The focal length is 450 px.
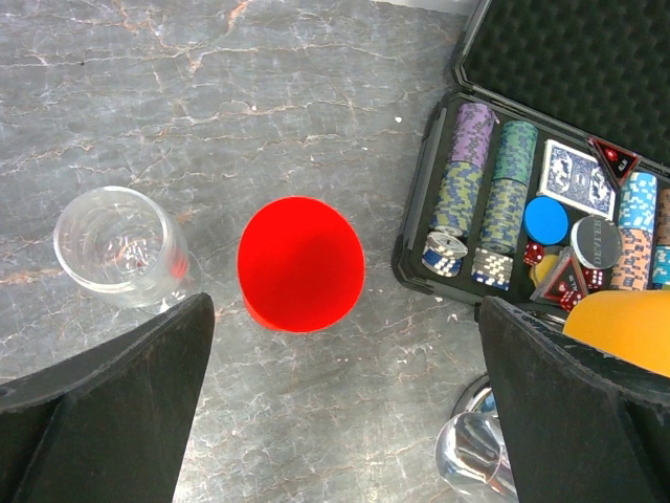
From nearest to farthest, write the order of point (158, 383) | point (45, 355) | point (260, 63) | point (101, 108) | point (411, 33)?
point (158, 383) → point (45, 355) → point (101, 108) → point (260, 63) → point (411, 33)

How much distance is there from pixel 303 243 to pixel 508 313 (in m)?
0.187

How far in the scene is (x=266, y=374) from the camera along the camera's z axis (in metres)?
0.425

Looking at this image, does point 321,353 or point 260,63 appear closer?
point 321,353

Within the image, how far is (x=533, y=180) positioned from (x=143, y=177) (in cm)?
38.8

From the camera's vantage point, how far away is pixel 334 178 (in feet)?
1.557

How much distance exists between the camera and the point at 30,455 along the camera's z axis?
2.59 inches

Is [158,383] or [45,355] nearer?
[158,383]

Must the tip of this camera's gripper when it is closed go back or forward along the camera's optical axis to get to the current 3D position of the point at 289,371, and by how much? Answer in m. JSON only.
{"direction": "forward", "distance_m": 0.280}

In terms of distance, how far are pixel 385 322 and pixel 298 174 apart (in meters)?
0.175

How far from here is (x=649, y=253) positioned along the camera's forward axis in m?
0.460

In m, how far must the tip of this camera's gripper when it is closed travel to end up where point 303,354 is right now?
0.299

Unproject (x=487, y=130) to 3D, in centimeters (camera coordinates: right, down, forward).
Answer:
(15.3, -12.1, 44.6)

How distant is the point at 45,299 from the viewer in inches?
15.80

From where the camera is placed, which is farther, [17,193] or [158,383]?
[17,193]

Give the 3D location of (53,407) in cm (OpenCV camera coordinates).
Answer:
(-4.4, 2.4, 7.1)

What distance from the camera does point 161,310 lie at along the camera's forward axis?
0.416 m

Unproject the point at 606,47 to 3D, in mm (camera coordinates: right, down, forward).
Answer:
(284, -213, 457)

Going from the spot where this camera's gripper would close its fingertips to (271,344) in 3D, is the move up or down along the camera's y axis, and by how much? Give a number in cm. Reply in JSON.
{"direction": "down", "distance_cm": 6.9}

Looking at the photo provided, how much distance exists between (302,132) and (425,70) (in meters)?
0.170

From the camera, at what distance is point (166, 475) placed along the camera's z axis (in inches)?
4.46

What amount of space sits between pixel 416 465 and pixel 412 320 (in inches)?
5.54

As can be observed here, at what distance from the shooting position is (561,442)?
9.1 centimetres

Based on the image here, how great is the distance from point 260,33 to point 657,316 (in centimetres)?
45.1

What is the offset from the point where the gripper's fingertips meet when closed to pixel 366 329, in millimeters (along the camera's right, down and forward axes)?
(28, 59, 302)

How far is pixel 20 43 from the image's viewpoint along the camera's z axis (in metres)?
0.438

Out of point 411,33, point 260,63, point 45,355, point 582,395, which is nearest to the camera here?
point 582,395
